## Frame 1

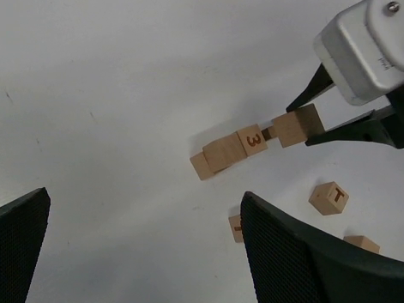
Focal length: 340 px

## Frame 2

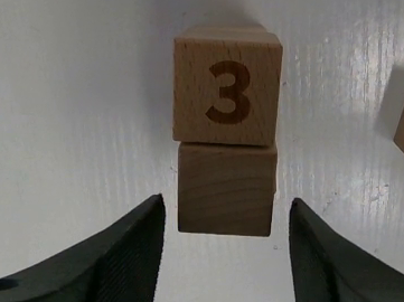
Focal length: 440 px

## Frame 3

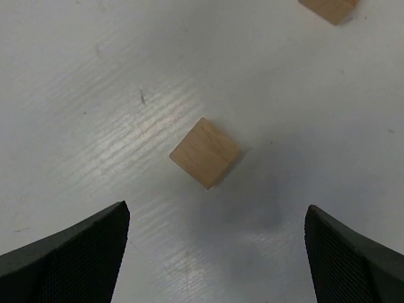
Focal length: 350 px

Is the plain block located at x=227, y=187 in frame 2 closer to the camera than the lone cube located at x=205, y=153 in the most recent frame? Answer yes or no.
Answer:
Yes
